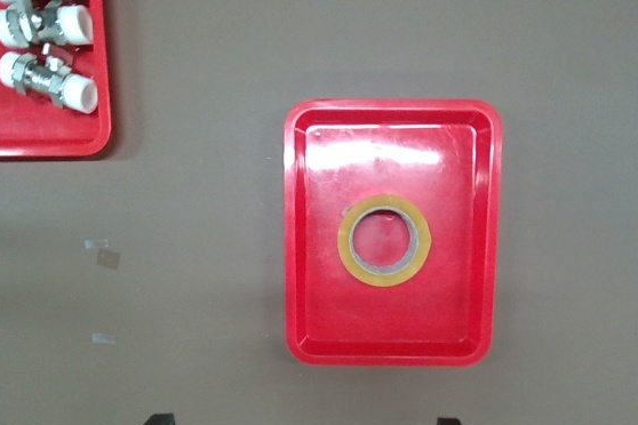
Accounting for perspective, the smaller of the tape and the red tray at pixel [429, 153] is the tape.
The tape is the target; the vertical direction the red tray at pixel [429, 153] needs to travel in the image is down.
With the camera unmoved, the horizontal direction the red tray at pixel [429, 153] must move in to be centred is left.
